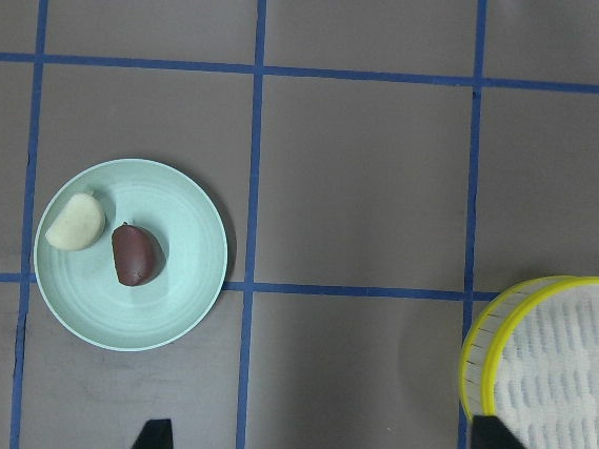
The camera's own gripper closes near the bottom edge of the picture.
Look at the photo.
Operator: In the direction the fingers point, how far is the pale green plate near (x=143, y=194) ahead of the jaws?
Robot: 0.38 m from the fingertips.
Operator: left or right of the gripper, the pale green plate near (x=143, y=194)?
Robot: That's left.
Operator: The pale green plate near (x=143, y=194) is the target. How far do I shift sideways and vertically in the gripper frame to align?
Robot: It's 0.16 m left and 0.08 m up in the gripper's frame.
